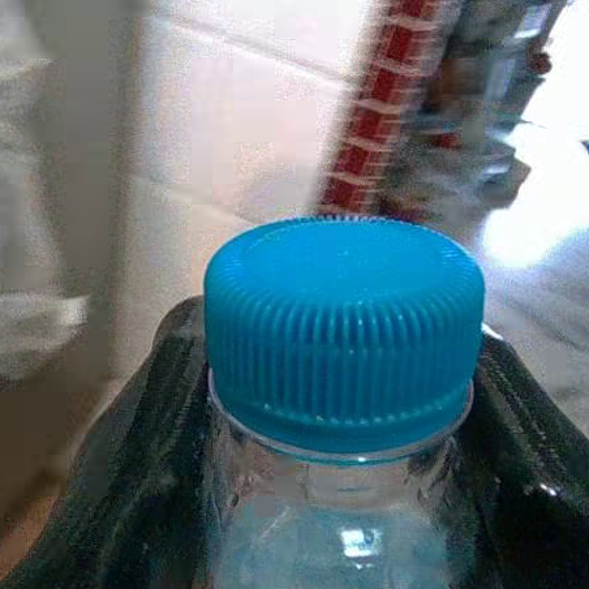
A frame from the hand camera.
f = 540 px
Would a 20 millimetres slot accommodate the ribbed blue cap widthwise? (Y/N) Answer: N.
So how far away from us is the ribbed blue cap in this picture (millimeters)? Roughly is fine. Answer: 56
